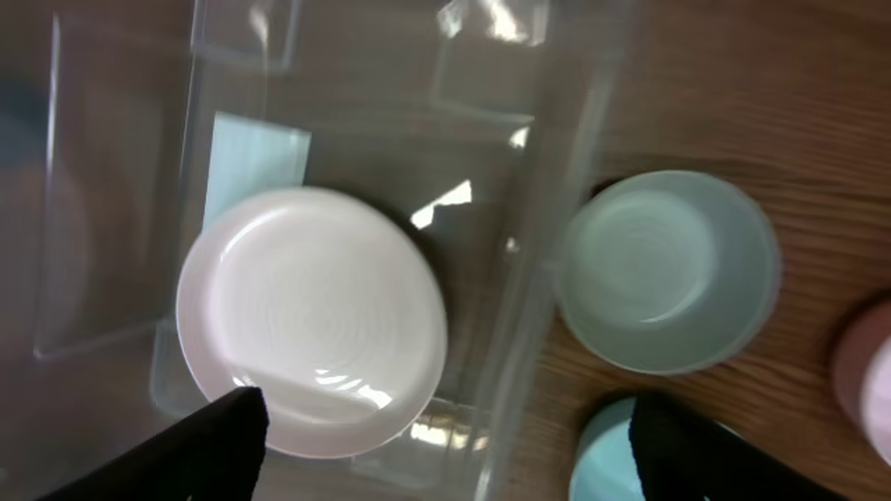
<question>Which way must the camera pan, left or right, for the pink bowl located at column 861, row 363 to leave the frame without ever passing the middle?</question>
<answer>left</answer>
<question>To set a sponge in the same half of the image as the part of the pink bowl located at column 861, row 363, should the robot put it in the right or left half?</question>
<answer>right</answer>
